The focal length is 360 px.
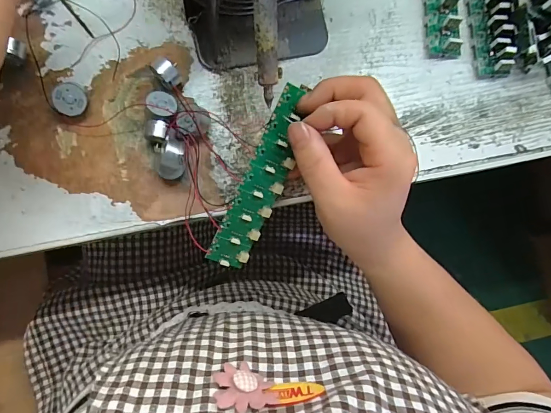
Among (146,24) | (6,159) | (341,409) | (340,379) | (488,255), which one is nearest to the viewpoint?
(341,409)

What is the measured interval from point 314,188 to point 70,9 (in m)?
0.244

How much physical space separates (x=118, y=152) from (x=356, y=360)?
0.228m

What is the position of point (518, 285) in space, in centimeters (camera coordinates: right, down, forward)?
(72.0, 23.6, 113.9)

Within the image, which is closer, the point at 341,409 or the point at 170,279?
the point at 341,409

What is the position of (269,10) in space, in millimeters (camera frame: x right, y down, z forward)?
(-4, -101, 184)

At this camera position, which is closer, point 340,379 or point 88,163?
point 340,379

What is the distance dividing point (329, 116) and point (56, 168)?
0.208 meters

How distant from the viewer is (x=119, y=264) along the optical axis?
385mm

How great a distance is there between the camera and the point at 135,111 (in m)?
0.279

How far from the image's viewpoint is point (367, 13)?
315mm

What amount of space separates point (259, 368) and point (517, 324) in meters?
1.164

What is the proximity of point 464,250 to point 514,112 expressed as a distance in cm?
108.9

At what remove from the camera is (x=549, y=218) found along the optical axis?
1.025 meters

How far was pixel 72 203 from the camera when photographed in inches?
10.33

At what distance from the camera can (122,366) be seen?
21.9cm

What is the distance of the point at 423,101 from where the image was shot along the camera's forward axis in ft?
1.042

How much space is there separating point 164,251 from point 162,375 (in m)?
0.210

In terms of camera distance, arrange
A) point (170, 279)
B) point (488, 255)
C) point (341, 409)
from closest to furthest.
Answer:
point (341, 409) < point (170, 279) < point (488, 255)

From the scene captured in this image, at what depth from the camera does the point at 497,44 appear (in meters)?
0.315

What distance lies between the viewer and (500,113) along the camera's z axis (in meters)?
0.327

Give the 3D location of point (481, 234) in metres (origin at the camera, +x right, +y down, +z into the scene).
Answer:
(0.666, 0.092, 1.232)

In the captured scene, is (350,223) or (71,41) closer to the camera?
(350,223)
